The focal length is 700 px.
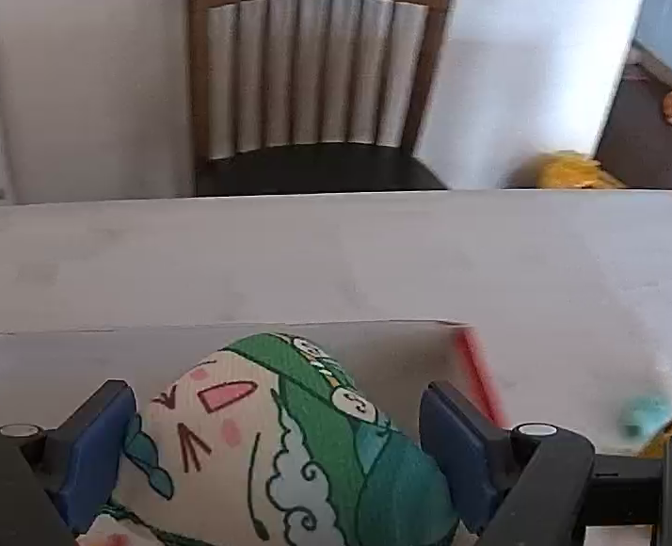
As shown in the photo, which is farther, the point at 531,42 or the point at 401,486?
the point at 531,42

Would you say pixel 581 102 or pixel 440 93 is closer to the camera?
pixel 440 93

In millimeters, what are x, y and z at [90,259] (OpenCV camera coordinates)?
(-186, -9, 514)

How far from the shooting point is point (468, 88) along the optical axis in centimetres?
138.4

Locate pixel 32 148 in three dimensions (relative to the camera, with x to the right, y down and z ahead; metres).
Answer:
(-0.552, -0.224, 1.190)

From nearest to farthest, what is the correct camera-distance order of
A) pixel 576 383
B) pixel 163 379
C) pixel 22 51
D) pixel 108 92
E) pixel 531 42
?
pixel 163 379 < pixel 576 383 < pixel 22 51 < pixel 108 92 < pixel 531 42

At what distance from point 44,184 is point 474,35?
87.7 centimetres

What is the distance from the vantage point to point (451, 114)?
1415mm

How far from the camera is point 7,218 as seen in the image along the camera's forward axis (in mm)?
533

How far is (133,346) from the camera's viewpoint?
334mm

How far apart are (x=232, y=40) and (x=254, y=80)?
91mm

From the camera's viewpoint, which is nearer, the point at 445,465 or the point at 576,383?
the point at 445,465

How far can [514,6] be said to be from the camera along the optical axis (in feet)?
4.19

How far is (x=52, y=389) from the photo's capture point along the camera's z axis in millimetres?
340

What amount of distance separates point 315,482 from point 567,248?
1.746ft

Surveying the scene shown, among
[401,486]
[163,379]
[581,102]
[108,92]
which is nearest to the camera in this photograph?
[401,486]

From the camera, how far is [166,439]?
12.4 centimetres

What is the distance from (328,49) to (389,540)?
1140mm

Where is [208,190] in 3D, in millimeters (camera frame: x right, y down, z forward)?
(-213, -137, 1163)

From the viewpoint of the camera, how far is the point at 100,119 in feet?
3.92

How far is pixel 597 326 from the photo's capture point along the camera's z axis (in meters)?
0.54

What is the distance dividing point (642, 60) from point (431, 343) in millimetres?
3014

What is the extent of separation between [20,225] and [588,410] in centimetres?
45.8
